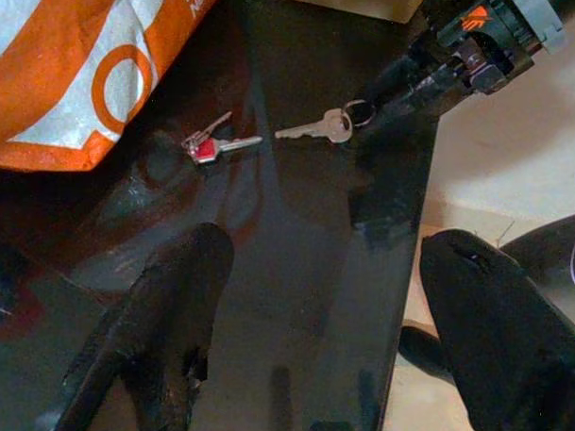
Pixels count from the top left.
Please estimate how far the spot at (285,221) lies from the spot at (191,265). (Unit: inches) 6.5 inches
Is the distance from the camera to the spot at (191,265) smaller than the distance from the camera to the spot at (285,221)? yes
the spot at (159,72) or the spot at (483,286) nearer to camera the spot at (483,286)
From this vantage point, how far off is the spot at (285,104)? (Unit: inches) 11.7 inches
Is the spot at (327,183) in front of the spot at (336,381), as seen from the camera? no
